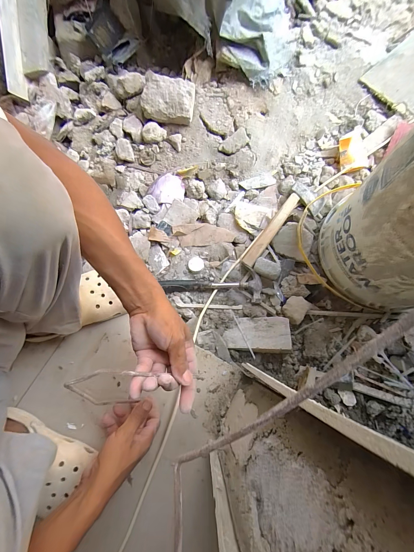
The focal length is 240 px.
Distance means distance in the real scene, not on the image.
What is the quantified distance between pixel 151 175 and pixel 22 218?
59.9 cm

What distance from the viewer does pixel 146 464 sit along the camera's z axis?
0.447m

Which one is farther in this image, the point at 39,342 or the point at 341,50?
the point at 341,50

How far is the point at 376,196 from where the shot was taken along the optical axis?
0.382 m

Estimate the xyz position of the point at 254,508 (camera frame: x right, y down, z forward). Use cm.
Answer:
(4.2, 20.6, 21.2)

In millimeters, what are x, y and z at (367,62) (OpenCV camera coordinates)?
(515, -682, 768)

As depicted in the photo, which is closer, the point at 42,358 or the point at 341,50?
the point at 42,358

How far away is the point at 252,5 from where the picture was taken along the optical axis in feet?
2.210

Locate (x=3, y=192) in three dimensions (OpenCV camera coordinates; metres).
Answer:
(-0.118, -0.048, 0.139)

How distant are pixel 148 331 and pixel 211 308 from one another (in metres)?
0.279

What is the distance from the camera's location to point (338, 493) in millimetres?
138

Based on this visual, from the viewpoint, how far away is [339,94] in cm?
75.6

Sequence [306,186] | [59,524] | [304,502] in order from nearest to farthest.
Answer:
[304,502], [59,524], [306,186]

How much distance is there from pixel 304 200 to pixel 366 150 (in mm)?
229

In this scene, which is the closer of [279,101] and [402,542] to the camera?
[402,542]

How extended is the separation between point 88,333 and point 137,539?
0.391 m

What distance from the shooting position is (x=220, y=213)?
66.8 centimetres

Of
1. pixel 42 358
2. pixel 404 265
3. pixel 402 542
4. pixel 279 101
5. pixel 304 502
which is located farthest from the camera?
pixel 279 101

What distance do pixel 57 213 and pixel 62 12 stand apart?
3.014 ft

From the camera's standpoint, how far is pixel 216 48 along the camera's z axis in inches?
26.40

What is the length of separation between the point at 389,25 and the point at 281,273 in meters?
0.965

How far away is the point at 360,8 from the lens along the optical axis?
83.8cm

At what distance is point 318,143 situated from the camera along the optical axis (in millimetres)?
717
